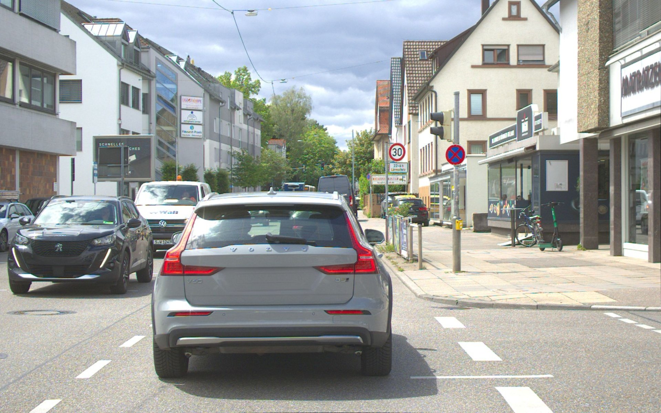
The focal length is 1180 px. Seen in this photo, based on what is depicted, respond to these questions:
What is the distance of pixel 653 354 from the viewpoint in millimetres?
10693

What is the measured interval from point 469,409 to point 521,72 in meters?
59.5

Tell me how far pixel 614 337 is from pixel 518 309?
3.86 m

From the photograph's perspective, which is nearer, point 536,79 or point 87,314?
point 87,314

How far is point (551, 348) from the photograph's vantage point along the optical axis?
1122 cm

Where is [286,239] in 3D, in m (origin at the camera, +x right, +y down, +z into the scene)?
(-0.36, 0.32, 10.01)

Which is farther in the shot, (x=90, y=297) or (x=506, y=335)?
(x=90, y=297)

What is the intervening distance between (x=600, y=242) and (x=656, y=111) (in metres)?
7.59

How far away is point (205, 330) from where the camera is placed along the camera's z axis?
8160mm

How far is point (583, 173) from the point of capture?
110ft

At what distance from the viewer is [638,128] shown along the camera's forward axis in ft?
81.8

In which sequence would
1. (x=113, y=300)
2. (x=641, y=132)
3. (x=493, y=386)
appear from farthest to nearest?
(x=641, y=132) > (x=113, y=300) > (x=493, y=386)

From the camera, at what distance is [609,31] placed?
26137 mm

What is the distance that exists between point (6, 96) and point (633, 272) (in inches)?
1193

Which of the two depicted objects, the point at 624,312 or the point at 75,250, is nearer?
the point at 624,312

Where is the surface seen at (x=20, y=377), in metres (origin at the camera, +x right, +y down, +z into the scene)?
(-2.47, 1.40, 9.49)

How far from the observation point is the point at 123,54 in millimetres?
79476

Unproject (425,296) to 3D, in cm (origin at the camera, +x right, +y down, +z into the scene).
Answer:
(150, 146, 1838)

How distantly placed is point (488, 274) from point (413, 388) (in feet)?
43.5

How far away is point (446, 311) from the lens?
15771mm

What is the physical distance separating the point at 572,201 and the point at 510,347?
22.9 meters

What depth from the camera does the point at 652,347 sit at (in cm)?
1117

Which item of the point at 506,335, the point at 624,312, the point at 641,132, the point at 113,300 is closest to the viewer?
the point at 506,335
